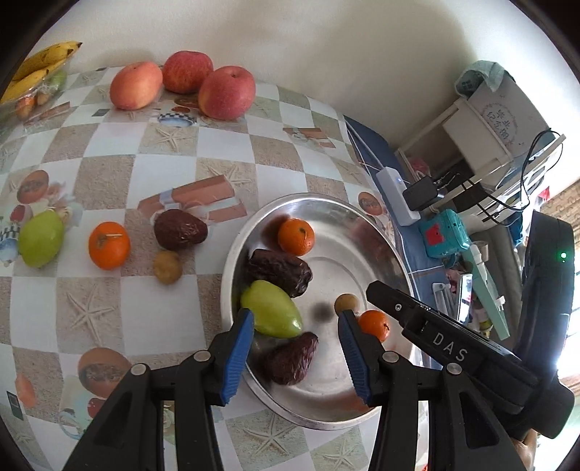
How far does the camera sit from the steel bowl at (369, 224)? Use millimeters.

251 millimeters

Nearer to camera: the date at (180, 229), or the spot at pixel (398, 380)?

The spot at pixel (398, 380)

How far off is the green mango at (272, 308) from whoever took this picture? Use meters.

0.151 meters

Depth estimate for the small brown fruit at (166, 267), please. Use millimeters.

138 millimeters

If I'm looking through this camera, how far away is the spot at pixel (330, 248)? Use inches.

9.7 inches

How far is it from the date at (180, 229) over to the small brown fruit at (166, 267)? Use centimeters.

2.9 centimeters

